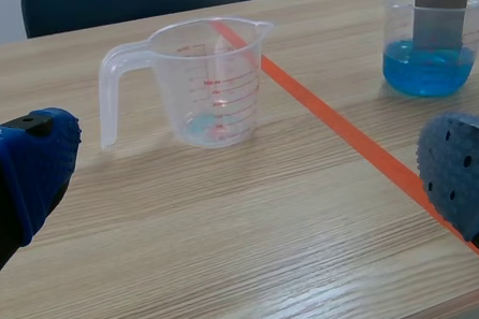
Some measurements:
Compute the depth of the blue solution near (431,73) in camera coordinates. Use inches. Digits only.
14.8
